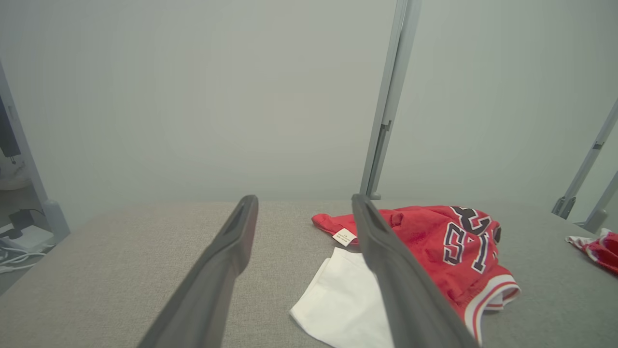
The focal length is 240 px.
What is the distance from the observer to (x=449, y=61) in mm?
713

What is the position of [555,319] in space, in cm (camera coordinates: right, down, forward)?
(30.9, 16.8, 27.7)

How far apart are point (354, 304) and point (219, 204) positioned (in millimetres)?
332

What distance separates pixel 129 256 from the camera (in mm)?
322

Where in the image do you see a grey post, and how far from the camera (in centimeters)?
(386, 120), 77.0 centimeters

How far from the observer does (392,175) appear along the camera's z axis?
2.825 feet

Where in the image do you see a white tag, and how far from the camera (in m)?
(344,236), 0.362 m

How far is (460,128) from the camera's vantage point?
32.20 inches

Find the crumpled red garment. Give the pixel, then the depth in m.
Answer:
(434, 241), 0.299 m

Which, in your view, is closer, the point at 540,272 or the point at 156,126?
the point at 540,272

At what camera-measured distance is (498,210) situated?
55.4cm

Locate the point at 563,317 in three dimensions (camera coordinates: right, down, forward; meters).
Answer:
(0.323, 0.168, 0.279)

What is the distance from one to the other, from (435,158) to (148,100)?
0.923 metres

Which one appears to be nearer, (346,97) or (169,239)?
(169,239)

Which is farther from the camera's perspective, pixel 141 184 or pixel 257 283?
pixel 141 184

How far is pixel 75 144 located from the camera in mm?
607

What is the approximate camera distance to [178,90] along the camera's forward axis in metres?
0.608

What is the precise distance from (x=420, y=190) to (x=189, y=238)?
825mm

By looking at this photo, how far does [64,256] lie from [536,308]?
25.44 inches

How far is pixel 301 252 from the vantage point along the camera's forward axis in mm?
350
